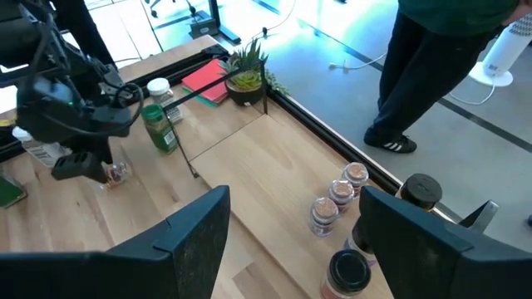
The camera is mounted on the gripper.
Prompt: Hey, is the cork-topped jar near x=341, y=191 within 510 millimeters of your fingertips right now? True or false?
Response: True.

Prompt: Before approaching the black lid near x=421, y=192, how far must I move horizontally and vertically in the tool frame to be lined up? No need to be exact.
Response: Right: 177 millimeters, down: 110 millimeters.

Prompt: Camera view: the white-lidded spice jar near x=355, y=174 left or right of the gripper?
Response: Right.

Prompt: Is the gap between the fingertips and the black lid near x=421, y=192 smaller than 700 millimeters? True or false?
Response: True.

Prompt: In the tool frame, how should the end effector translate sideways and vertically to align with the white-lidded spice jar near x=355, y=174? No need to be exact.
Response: Right: 121 millimeters, down: 127 millimeters.

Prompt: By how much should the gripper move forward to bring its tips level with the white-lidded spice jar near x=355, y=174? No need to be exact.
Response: Approx. 287 millimeters.

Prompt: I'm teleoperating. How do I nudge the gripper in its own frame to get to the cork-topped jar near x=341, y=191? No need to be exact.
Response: Right: 93 millimeters, down: 143 millimeters, forward: 259 millimeters.

